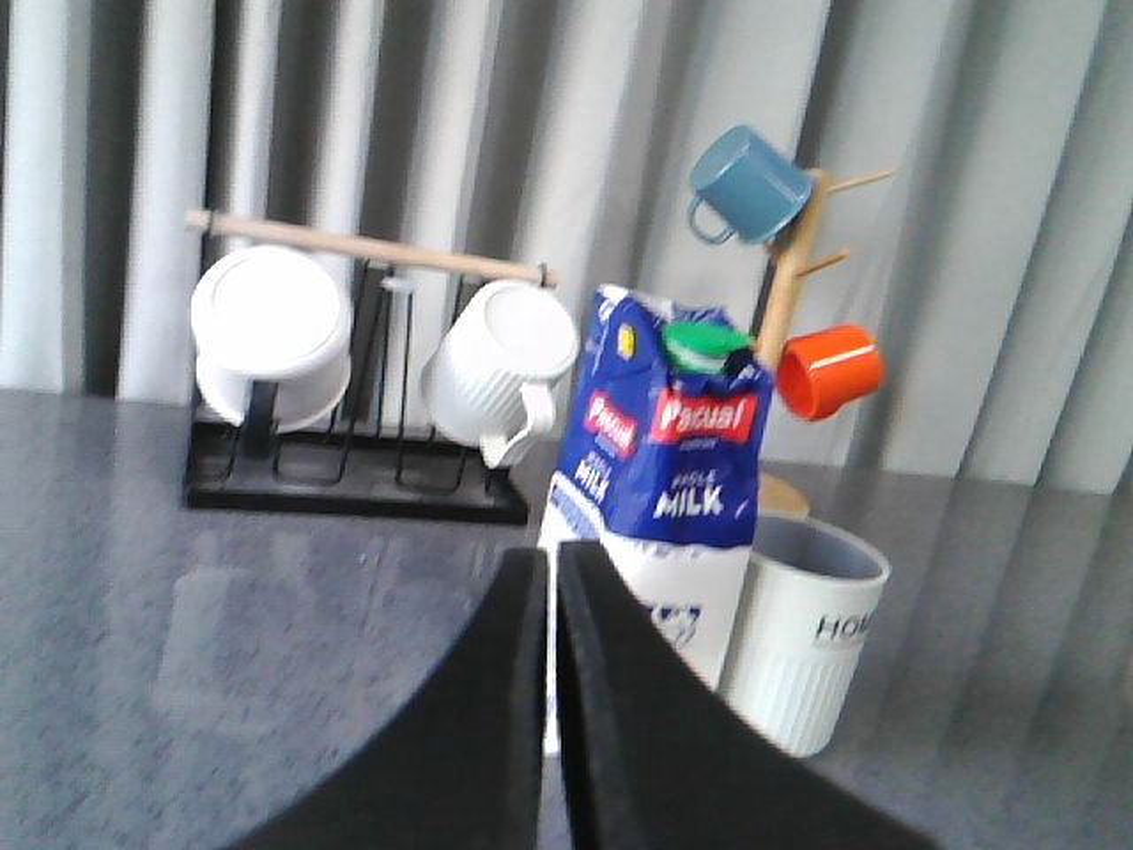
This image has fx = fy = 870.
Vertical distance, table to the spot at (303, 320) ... 13.0 cm.
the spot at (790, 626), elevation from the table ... 6.6 cm.
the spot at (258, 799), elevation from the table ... 0.0 cm.
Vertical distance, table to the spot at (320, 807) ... 19.6 cm.
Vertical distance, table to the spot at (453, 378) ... 10.0 cm.
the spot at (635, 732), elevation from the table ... 20.0 cm.
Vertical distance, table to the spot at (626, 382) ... 16.1 cm.
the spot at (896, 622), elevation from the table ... 0.0 cm.
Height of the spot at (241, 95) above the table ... 24.3 cm.
